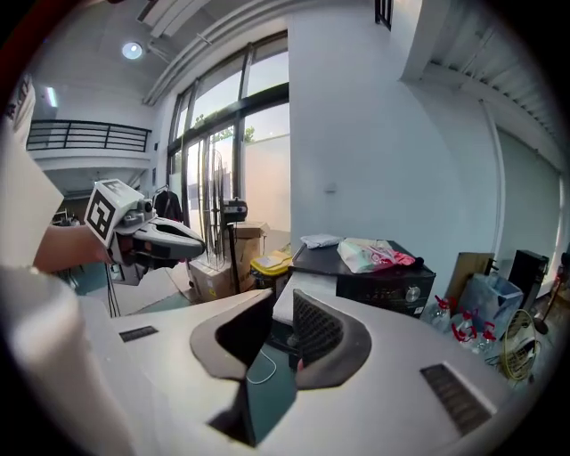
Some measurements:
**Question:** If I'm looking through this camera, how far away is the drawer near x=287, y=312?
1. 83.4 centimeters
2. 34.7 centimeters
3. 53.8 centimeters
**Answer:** 2.

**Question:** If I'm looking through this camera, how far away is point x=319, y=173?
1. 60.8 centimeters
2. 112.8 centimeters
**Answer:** 2.

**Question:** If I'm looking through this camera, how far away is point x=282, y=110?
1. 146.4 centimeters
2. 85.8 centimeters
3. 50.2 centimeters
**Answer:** 1.

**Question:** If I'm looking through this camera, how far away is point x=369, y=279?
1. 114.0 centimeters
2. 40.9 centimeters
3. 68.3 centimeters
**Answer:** 2.

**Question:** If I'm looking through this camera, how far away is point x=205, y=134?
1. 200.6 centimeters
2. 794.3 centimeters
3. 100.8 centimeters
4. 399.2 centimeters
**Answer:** 1.

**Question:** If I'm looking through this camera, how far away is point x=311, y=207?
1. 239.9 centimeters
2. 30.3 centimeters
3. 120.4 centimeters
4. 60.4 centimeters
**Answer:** 3.

